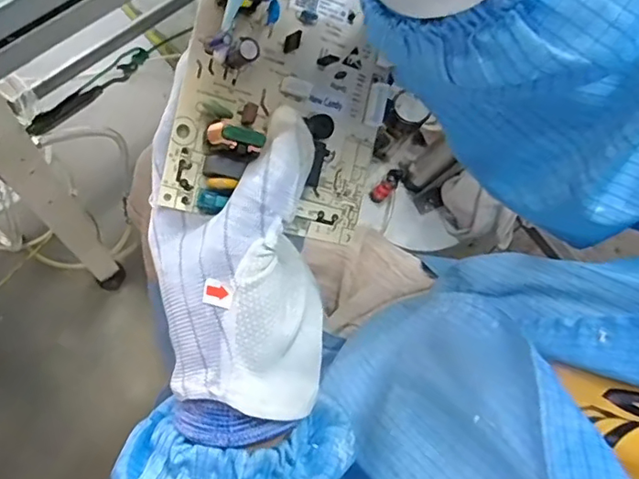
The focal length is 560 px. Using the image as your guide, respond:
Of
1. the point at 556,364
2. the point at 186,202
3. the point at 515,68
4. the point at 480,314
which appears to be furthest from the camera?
the point at 480,314

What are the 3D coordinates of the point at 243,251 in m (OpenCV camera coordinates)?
(-0.031, 0.005, 0.216)

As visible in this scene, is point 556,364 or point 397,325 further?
point 397,325

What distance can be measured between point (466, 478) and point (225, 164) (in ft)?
0.532

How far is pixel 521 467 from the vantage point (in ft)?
0.713

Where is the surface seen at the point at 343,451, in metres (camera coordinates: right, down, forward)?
(0.009, 0.092, 0.248)

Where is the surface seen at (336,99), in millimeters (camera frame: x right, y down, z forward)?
(6, -67, 270)

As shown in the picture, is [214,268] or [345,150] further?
[345,150]

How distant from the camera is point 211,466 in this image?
22.3 centimetres

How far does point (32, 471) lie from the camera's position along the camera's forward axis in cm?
101.0

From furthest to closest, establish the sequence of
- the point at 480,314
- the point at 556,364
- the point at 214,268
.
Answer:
the point at 480,314
the point at 556,364
the point at 214,268

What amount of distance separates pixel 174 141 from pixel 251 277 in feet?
0.230

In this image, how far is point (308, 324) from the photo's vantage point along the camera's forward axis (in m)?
0.253

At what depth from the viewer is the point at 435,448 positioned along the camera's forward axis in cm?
25.7

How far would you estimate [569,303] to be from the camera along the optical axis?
0.937 feet

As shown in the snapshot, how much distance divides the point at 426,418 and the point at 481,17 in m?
0.174

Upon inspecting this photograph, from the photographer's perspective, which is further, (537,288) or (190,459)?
(537,288)

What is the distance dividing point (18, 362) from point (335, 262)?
756mm

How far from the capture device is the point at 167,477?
0.736 feet

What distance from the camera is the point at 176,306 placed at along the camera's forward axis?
225 millimetres

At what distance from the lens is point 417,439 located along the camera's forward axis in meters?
0.264

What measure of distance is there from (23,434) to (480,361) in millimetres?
1023

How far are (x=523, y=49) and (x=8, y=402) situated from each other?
43.06 inches
